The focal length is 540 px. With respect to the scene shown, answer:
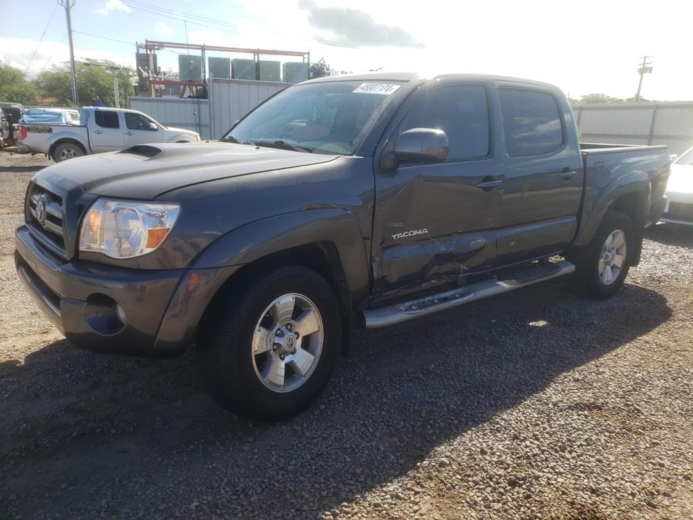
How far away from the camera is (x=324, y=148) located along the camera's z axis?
3309 millimetres

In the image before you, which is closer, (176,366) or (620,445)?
(620,445)

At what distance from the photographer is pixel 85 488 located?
7.64ft

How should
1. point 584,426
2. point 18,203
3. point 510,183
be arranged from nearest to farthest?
1. point 584,426
2. point 510,183
3. point 18,203

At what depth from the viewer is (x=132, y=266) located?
2.40 meters

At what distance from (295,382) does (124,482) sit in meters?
0.93

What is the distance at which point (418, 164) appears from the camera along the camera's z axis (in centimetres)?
331

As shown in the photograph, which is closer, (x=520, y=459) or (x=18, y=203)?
(x=520, y=459)

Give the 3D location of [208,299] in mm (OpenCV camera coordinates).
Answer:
(-631, 180, 2469)

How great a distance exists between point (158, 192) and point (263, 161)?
0.67 m

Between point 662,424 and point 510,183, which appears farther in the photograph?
point 510,183

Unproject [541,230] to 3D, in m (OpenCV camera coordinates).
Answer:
(1.54, -0.23, 4.26)

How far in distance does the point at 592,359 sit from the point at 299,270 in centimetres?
239

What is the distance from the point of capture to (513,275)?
14.2ft

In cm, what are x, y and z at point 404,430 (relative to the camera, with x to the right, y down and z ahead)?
(31, 91, 288)

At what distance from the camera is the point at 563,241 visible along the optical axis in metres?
4.57

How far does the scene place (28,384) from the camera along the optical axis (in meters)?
3.14

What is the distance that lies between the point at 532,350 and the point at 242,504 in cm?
252

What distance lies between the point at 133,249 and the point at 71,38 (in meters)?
45.7

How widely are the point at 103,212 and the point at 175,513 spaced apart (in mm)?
1341

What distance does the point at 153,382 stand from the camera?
324 cm

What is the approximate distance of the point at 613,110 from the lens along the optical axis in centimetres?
2117

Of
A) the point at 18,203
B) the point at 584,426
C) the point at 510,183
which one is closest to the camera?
the point at 584,426
